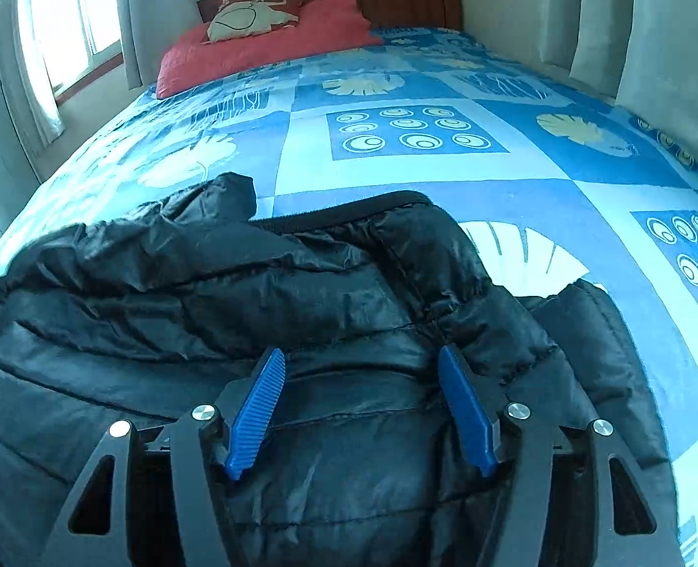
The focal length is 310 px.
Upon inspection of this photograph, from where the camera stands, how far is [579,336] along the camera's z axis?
100mm

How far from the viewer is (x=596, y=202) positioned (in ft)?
0.58

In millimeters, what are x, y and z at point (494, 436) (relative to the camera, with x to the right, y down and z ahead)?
(35, 38, 61)

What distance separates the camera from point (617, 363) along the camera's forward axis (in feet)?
0.28

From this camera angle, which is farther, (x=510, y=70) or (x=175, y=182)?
(x=510, y=70)

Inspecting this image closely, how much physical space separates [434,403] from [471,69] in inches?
25.68

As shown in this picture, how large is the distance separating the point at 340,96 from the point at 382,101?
70 millimetres

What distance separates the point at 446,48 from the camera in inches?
27.64

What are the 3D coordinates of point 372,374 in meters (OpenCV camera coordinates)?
(0.009, 0.034, 0.111)

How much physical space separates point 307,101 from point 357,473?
43.0 centimetres

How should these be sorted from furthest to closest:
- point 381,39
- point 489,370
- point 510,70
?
point 381,39 > point 510,70 > point 489,370

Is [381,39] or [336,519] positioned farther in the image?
[381,39]

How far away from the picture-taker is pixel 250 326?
0.12 metres

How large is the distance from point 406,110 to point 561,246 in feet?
0.80

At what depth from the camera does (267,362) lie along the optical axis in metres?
0.10

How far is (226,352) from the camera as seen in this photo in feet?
0.41

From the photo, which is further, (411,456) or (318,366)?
(318,366)

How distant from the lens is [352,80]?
0.43 meters

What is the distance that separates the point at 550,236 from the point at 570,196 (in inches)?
2.46

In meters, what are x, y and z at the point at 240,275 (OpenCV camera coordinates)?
(-0.048, -0.003, 0.128)

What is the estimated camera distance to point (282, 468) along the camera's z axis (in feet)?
0.29

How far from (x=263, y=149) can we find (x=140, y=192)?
0.498 feet

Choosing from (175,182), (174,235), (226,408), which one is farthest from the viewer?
(175,182)
